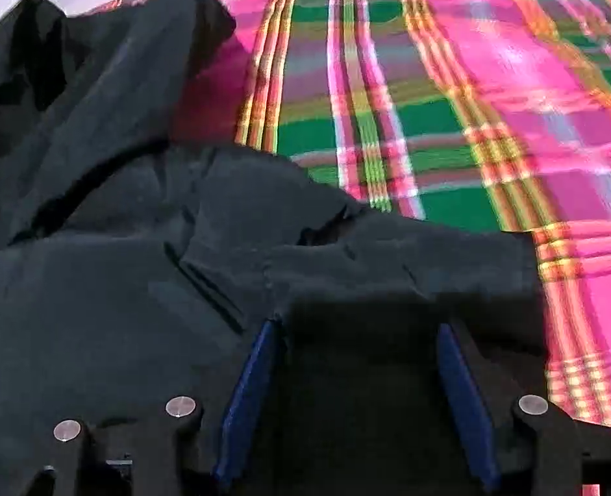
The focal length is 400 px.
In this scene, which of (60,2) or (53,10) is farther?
(60,2)

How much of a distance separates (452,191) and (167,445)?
0.553 feet

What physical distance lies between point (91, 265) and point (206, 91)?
0.18 metres

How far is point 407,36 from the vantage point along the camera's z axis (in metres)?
0.29

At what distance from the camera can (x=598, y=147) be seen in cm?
19.2

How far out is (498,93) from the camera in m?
0.23

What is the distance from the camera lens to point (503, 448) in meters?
0.06

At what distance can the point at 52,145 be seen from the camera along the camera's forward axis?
18.0 centimetres

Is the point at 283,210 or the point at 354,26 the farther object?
the point at 354,26

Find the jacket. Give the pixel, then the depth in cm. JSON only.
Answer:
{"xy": [110, 248], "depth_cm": 15.6}

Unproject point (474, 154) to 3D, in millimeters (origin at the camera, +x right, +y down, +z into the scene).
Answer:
(90, -50, 196)

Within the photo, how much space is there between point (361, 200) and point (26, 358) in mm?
172

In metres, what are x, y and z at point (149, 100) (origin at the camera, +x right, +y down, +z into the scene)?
(-0.078, -0.070, 0.176)

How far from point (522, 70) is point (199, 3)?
23.3 centimetres

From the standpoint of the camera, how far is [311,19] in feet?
1.09

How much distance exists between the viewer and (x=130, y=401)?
0.388 ft

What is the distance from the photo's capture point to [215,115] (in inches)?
10.22

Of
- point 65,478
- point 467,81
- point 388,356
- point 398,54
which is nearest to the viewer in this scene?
point 65,478
